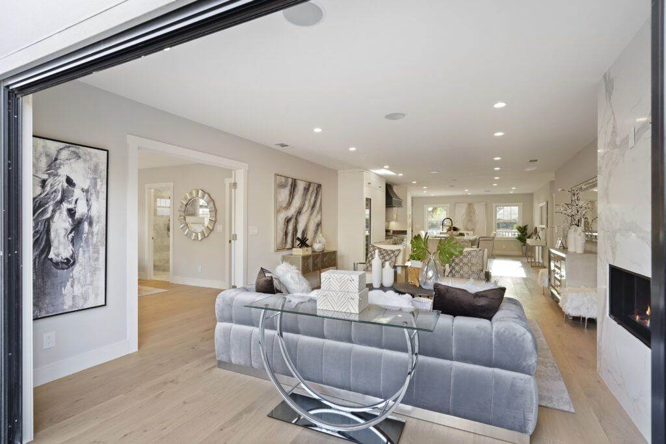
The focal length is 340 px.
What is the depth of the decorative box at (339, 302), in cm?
197.4
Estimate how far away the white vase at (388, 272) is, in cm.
339.3
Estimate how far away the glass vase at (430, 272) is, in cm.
366.8
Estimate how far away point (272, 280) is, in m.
2.938
